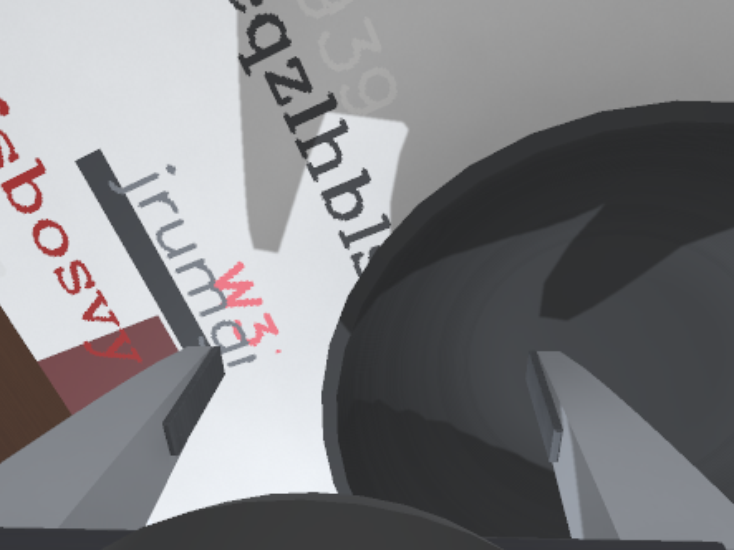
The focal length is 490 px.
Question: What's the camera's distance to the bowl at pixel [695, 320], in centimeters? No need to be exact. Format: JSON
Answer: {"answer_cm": 10}

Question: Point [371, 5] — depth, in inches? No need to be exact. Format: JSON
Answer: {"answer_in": 4}

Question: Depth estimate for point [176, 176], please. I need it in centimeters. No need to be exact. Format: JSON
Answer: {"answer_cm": 12}

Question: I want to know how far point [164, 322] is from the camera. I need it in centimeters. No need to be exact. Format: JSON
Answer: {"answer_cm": 14}

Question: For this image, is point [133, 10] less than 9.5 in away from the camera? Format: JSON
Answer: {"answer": true}

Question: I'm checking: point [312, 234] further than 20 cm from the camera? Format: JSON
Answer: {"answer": false}

